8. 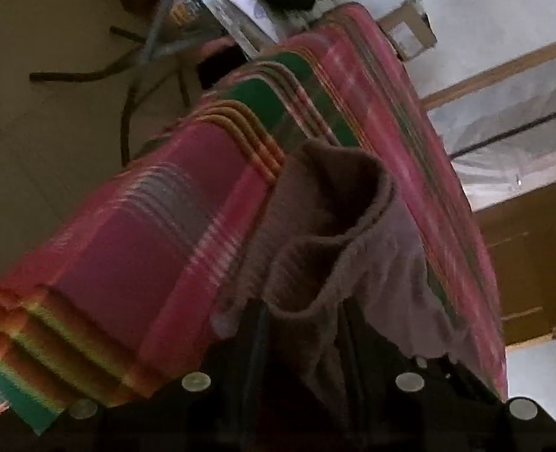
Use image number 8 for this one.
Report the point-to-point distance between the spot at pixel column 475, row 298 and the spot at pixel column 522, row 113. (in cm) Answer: Roughly 160.6 cm
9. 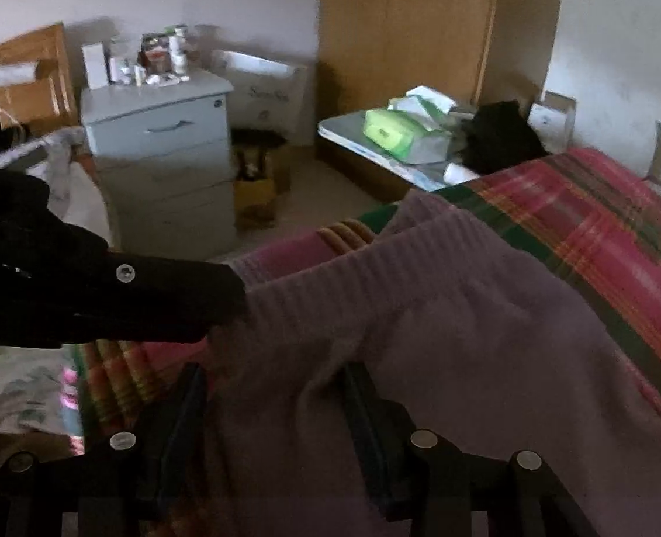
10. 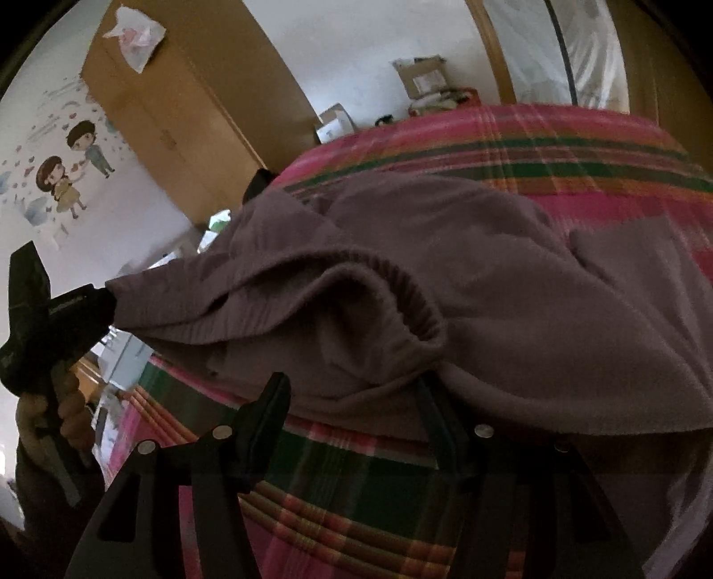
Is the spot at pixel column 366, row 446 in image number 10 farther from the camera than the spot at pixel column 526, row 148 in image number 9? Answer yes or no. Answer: No
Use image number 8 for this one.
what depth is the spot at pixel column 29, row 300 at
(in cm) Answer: Roughly 9.8 cm
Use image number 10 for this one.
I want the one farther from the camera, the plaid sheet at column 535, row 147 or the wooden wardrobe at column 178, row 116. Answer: The wooden wardrobe
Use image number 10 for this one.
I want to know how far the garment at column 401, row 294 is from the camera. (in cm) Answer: Roughly 12.1 cm
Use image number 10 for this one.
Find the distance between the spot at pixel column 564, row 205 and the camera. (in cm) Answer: Roughly 16.1 cm
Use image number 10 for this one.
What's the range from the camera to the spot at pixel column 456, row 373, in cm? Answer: Roughly 10.0 cm
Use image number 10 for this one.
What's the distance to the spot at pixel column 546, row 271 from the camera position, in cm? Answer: Roughly 9.8 cm
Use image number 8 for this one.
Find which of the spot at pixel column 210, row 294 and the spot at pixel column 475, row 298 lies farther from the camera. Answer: The spot at pixel column 475, row 298
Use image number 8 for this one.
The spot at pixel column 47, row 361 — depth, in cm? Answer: Roughly 9.2 cm
